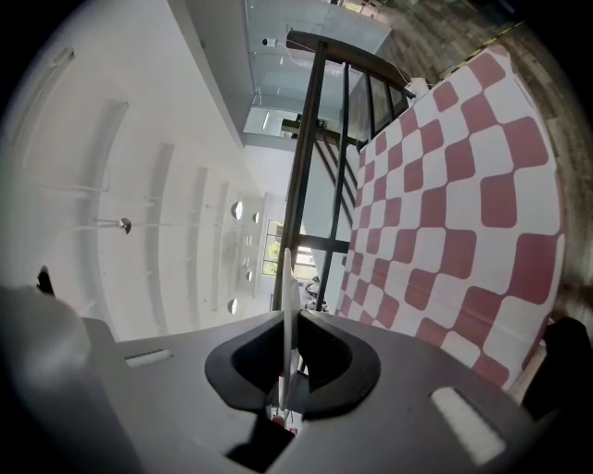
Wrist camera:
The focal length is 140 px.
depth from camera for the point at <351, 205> 6.6 ft
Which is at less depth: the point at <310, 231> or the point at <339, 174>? The point at <339, 174>
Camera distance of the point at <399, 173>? 1.1 ft
